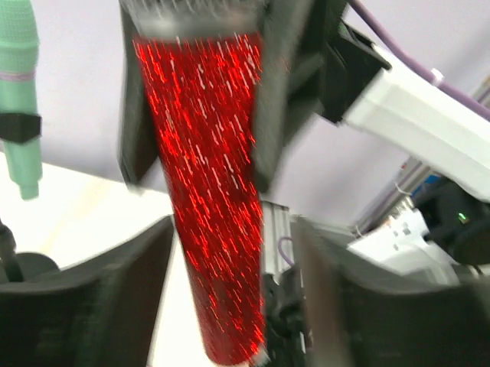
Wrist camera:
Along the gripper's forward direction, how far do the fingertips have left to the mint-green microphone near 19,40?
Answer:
16 centimeters.
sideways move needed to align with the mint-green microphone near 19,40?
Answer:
18 centimeters to the left.
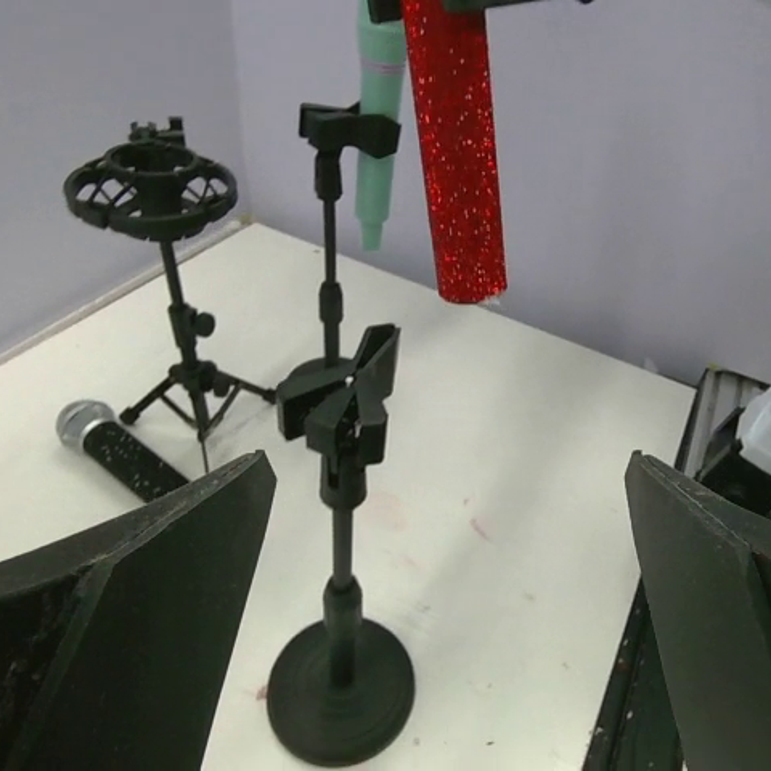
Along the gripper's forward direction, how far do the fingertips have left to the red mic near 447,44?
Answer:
22 centimeters.
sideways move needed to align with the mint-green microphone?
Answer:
6 centimeters to the left.
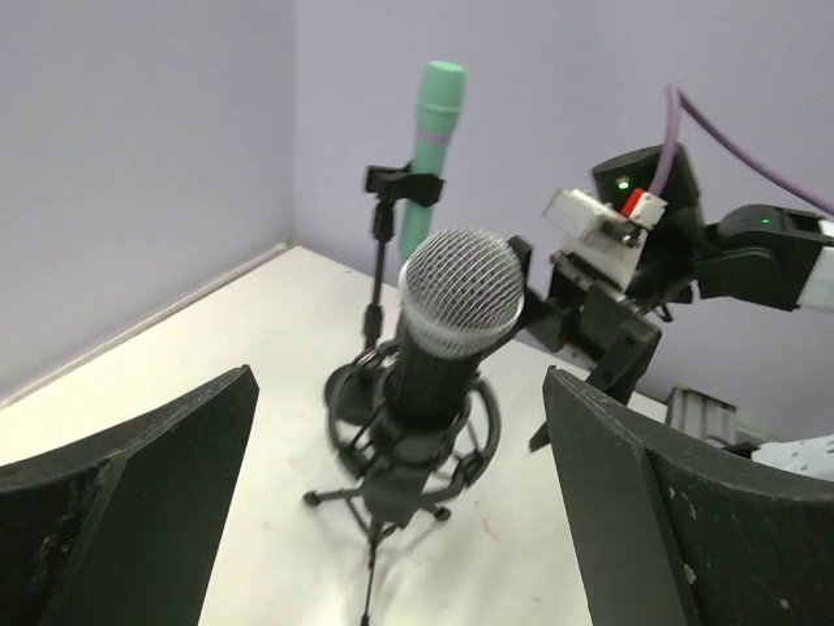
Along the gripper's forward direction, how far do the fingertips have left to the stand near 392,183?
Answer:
34 centimeters.
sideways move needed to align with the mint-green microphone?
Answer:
3 centimeters to the right.
